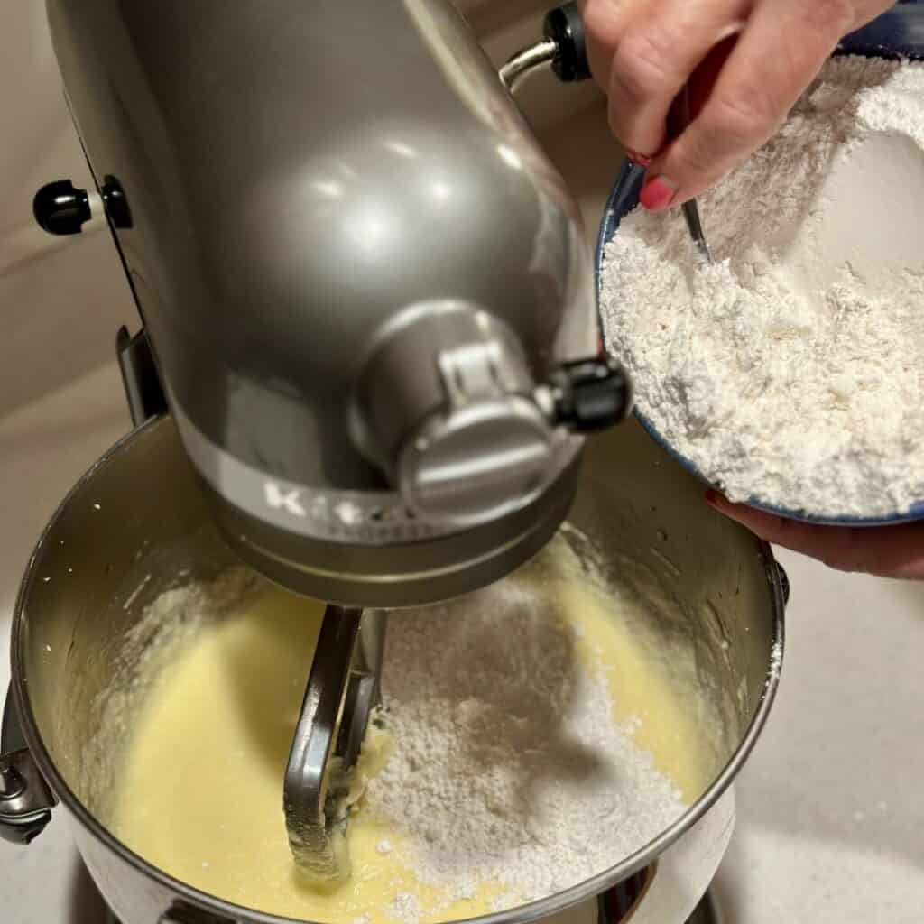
Is the camera closer to the kitchenaid logo text at pixel (x=345, y=512) than to the flat beater attachment? (yes/no) Answer: Yes.
Need depth of the point at (x=316, y=25) from the camera. (Unit: metres) Answer: 0.488 m.
whether the point at (x=349, y=165) is farther from the viewer than the point at (x=263, y=719)
(yes/no) Answer: No.
the depth at the point at (x=176, y=23), in metres? Answer: 0.496 m.
what's the real distance the point at (x=263, y=719) to the flat beater attachment at pixel (x=333, y=740)
(Unit: metres) Answer: 0.174 m.
